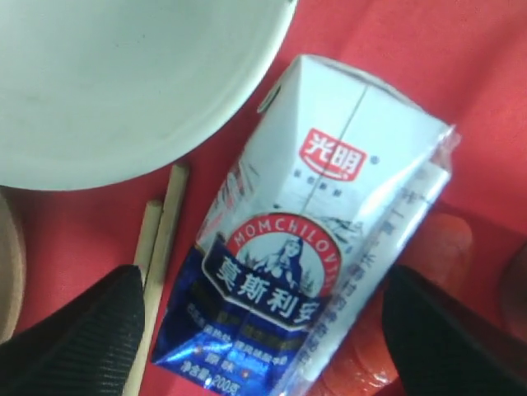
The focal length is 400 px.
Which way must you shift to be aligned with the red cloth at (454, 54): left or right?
right
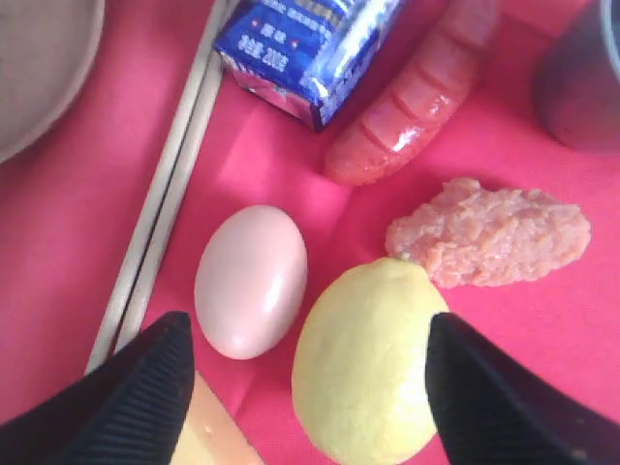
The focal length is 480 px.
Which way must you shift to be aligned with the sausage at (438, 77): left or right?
right
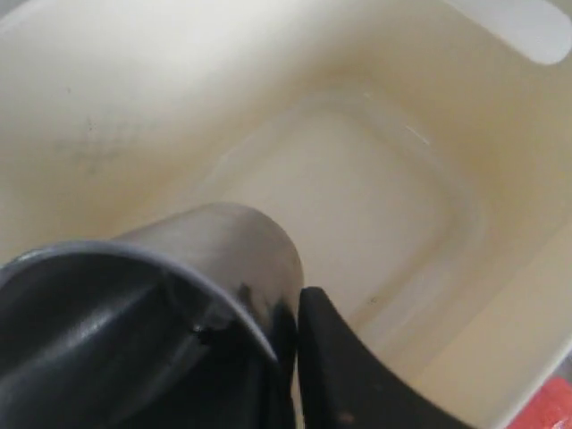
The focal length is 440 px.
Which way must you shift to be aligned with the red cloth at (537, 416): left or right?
right
